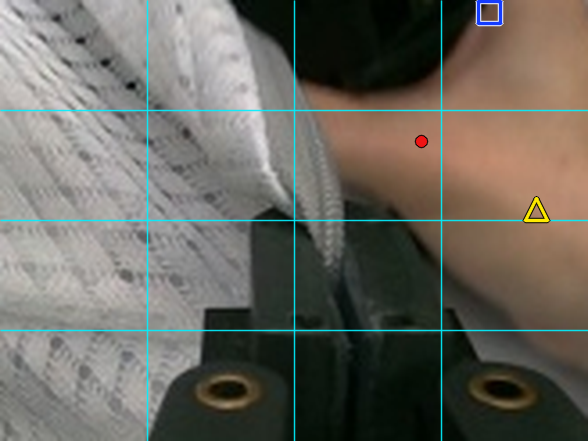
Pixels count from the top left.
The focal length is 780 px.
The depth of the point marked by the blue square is 16.8 centimeters.
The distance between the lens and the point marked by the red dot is 16.2 centimeters.
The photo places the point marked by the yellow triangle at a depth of 16.5 centimeters.
